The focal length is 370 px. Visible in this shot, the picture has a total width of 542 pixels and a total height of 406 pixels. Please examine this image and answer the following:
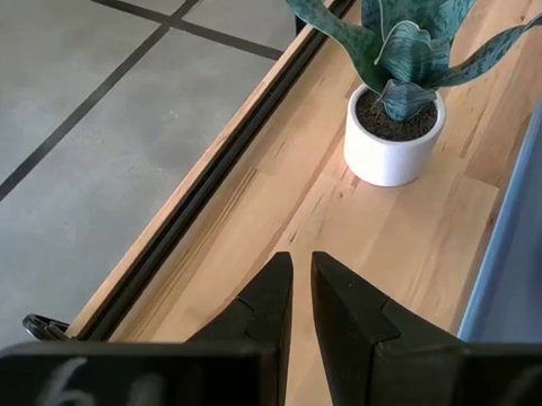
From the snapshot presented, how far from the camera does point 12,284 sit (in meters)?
1.346

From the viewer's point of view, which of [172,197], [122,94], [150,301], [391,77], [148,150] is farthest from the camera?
[122,94]

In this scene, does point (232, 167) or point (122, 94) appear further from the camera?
point (122, 94)

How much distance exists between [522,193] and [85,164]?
1.625m

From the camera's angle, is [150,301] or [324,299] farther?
[150,301]

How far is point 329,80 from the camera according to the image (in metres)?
0.494

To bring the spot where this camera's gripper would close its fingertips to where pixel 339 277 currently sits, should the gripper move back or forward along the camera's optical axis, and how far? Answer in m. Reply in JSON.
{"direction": "back", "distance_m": 0.023}

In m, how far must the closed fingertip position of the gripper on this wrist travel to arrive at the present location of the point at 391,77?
0.245

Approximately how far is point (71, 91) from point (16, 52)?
550 mm

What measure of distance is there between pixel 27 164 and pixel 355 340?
1.919 meters

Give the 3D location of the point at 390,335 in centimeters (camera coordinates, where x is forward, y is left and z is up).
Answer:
(6.0, -2.0, -2.2)

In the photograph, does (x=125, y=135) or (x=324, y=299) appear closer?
(x=324, y=299)

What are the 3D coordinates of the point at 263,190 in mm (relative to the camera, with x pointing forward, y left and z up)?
(423, 9, 15)

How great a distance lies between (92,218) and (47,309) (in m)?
0.367

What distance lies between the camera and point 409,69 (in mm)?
260

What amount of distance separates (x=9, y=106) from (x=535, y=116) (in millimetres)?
2181

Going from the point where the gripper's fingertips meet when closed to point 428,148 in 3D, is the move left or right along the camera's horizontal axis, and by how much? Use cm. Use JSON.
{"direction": "right", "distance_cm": 14.7}

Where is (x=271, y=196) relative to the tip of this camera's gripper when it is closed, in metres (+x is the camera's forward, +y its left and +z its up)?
(0.308, 0.010, 0.027)

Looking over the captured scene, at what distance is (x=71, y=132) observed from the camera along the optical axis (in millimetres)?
1687

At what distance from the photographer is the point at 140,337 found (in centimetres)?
35.7

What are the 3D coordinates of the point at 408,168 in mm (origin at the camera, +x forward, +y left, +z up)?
(381, -143, 36)

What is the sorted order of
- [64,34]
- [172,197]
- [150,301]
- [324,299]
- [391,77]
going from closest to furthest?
[324,299] < [391,77] < [150,301] < [172,197] < [64,34]

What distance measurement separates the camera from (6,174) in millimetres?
1609

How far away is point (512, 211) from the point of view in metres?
0.360

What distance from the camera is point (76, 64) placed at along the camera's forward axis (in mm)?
1918

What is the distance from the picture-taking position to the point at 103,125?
5.526ft

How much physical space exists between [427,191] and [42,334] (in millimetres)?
412
